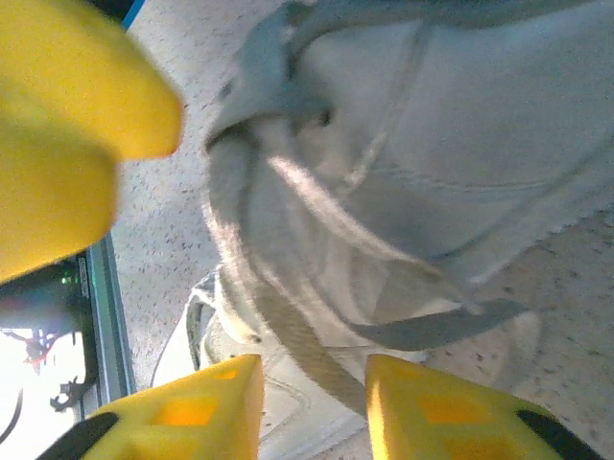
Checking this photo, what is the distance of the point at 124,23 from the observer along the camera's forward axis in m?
0.466

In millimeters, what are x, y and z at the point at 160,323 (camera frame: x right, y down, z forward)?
(-105, 64, 265)

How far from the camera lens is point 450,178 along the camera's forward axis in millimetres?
67

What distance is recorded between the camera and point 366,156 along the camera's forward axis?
0.065 metres

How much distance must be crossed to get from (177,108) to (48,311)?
1.038 feet

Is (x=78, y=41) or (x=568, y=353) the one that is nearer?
(x=78, y=41)

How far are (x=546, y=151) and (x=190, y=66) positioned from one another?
1.037 ft

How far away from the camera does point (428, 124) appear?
60 mm

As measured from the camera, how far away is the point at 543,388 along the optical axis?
0.403ft

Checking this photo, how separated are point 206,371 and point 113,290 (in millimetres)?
278

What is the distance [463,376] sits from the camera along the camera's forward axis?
0.454 feet

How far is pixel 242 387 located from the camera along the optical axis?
0.073m

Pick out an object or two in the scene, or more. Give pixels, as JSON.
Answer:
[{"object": "lace strand", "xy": [307, 359]}]

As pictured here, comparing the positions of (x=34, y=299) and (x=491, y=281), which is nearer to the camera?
(x=491, y=281)

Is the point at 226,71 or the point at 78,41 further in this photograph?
the point at 226,71

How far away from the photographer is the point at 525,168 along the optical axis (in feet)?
0.219

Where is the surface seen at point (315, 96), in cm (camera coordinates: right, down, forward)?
(0.1, -2.3, 6.2)

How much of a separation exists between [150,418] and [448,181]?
0.219 feet
